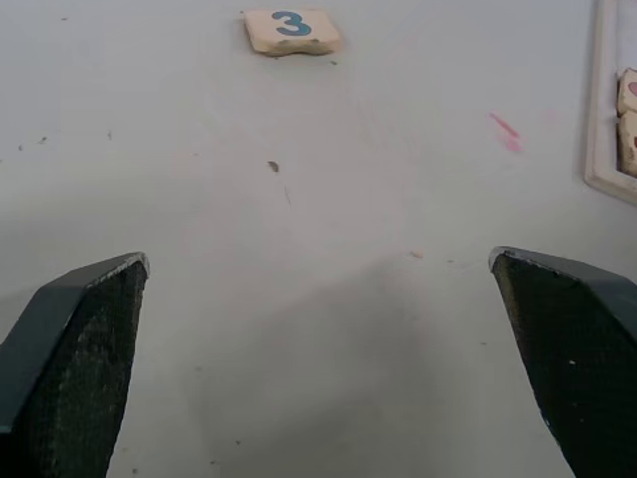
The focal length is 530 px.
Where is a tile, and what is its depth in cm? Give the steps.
Position in the image: (280, 32)
Edges: (248, 32), (337, 30)
Size in pixels = sqrt((337 - 248)^2 + (32 - 30)^2) = 89 px
Physical size ≈ 3.6 cm
Distance = focal length * physical size / size in pixels = 530 * 3.6 / 89 = 21.4 cm
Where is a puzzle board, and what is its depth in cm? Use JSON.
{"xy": [633, 29], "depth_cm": 26.7}
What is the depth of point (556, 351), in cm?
8.1
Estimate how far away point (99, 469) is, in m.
0.07
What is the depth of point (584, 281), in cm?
7.5
